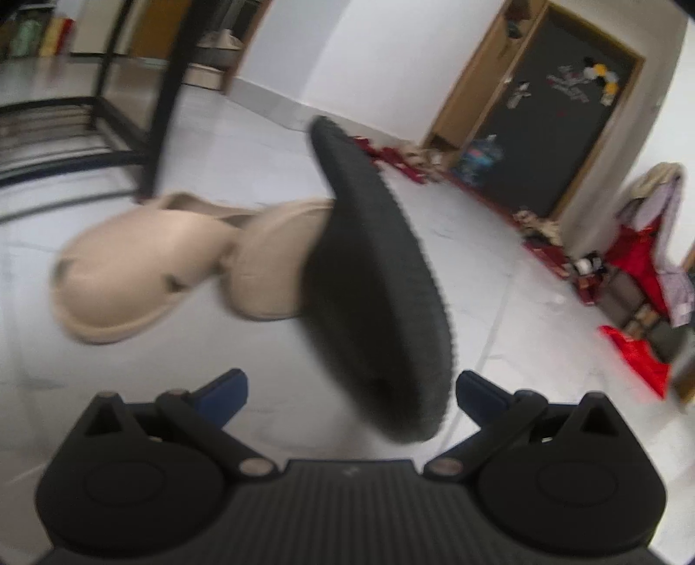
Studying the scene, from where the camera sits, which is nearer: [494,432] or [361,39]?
[494,432]

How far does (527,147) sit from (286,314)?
2.660 m

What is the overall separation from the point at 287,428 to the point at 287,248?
11.1cm

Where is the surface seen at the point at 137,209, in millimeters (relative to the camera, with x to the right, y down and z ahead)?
(-140, -57, 175)

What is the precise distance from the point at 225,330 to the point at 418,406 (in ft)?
0.432

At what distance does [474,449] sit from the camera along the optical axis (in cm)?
6.5

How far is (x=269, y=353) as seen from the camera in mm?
208

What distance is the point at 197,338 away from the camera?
0.620 feet

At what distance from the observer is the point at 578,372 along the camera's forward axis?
46.1 centimetres

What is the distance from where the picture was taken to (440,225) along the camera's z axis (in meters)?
0.727

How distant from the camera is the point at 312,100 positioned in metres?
0.875

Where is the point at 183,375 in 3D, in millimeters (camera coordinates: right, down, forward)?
(-95, 46, 164)

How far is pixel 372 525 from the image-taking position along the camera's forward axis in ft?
0.142

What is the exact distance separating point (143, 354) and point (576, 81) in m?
3.109

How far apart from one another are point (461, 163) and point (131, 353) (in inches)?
104.30

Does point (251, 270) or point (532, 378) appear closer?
point (251, 270)

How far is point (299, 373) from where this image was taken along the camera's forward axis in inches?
8.18

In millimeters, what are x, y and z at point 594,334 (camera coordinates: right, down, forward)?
(739, 116, 763)

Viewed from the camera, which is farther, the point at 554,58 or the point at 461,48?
the point at 554,58

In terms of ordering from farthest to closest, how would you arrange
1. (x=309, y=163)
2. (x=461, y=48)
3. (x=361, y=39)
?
(x=461, y=48)
(x=361, y=39)
(x=309, y=163)

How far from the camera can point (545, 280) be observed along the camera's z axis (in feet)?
3.081

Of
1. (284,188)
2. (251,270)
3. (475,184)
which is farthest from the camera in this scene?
(475,184)

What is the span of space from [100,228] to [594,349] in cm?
93.6
